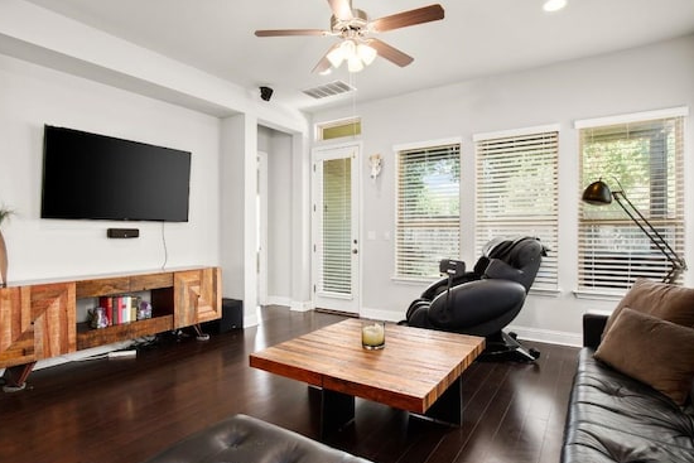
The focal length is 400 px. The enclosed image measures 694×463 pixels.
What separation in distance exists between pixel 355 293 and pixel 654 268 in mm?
3290

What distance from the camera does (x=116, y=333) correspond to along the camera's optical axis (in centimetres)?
352

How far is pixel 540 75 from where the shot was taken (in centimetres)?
411

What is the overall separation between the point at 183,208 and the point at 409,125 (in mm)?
2862

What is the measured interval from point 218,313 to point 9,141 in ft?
7.89

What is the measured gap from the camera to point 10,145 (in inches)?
127

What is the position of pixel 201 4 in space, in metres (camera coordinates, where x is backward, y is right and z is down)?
(-2.98, -1.10, -1.72)

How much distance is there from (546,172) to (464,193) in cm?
86

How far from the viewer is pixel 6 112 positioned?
125 inches

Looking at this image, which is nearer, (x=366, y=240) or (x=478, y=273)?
(x=478, y=273)

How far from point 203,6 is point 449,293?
2952mm

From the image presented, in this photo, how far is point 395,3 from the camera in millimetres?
2920

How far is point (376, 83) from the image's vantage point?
4.60 metres

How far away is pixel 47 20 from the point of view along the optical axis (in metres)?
3.04

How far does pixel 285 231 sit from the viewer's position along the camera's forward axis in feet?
19.7

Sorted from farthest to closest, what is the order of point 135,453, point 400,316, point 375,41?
point 400,316 > point 375,41 > point 135,453

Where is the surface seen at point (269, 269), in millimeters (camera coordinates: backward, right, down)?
(-6188, -1207, 586)

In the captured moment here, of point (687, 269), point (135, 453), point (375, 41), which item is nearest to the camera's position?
point (135, 453)

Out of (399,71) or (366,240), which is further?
(366,240)

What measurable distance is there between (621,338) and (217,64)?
13.4 ft

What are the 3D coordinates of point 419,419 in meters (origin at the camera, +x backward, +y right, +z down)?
(-2.44, 0.44, 1.15)

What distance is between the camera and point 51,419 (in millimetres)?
2474

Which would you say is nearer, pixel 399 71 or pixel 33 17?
pixel 33 17
